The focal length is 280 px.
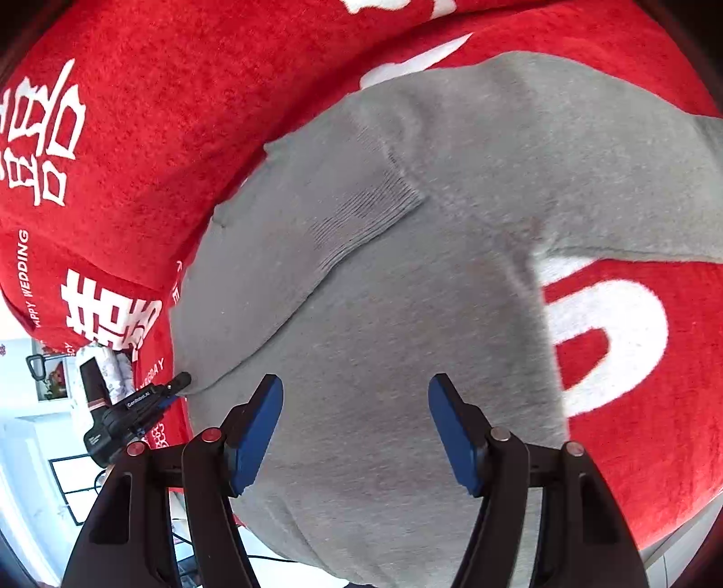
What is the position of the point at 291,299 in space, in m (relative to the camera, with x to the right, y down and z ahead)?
(-0.048, -0.006, 0.206)

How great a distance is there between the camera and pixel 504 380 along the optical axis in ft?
0.38

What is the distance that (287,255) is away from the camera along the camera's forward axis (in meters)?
0.21

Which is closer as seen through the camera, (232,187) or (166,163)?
(166,163)

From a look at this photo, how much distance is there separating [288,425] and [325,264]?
0.412 ft

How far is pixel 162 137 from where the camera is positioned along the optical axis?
18.4 centimetres

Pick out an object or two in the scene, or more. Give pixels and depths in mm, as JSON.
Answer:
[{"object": "ribbed cuff", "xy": [366, 221], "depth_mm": 169}]

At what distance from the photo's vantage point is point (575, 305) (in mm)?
100

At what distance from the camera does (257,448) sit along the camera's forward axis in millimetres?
82

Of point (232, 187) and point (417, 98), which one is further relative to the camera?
point (232, 187)

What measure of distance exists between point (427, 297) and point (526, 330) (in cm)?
5.4

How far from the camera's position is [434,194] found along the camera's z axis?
14.2 cm

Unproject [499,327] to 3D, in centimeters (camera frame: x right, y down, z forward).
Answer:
(6.8, 0.9, 11.9)

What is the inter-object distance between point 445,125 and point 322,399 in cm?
19.4

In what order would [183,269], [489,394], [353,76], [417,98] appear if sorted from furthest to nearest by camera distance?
1. [183,269]
2. [353,76]
3. [417,98]
4. [489,394]

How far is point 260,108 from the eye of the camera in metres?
0.20

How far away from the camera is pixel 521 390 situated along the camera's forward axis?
11.0 centimetres

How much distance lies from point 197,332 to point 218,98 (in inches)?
10.81
